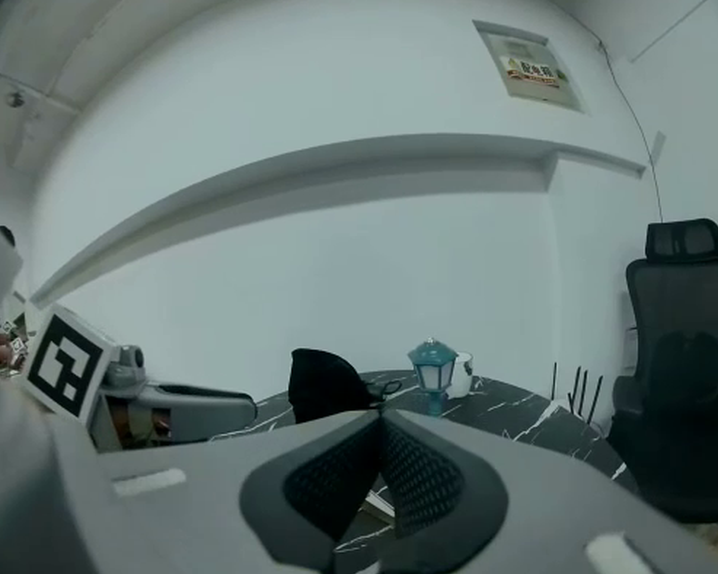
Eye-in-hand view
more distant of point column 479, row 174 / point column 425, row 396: Point column 479, row 174.
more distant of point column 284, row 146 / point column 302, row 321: Point column 302, row 321.
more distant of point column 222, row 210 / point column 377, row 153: Point column 222, row 210.
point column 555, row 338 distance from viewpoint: 28 in.
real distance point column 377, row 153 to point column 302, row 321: 26 in.
